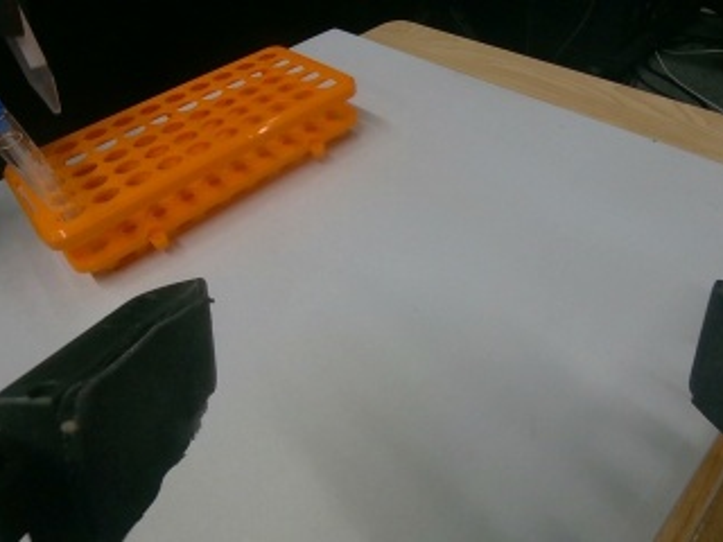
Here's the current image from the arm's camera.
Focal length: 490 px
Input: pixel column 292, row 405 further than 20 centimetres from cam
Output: Yes
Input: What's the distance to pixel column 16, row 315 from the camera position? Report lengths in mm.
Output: 337
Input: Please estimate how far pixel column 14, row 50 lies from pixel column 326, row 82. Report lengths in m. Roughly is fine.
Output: 0.21
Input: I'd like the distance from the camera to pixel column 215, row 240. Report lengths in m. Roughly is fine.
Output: 0.36
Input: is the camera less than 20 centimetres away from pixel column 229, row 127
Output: No
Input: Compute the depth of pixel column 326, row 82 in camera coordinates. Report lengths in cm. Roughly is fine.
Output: 40
